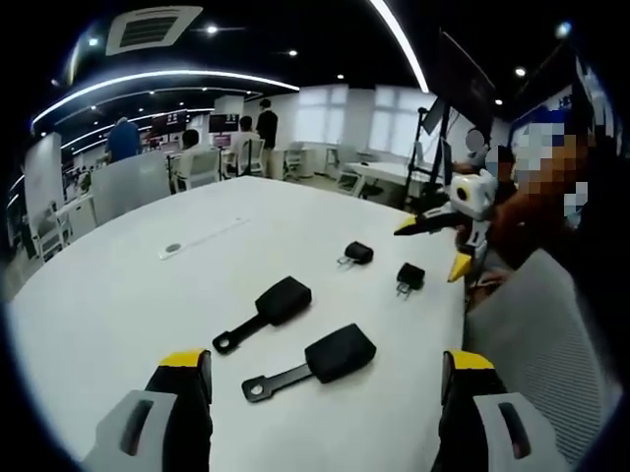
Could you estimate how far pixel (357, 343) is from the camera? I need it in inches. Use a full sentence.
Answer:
Relative to the camera, pixel (357, 343) sits at a depth of 8.6 in.
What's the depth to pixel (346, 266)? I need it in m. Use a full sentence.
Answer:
Pixel (346, 266) lies at roughly 0.400 m from the camera.
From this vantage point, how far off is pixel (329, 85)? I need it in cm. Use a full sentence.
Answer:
Pixel (329, 85) lies at roughly 363.7 cm from the camera.
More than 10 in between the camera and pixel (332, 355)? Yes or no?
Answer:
No
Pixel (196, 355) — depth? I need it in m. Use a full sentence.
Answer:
The distance between the lens and pixel (196, 355) is 0.080 m.
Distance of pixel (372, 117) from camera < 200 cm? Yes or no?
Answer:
No
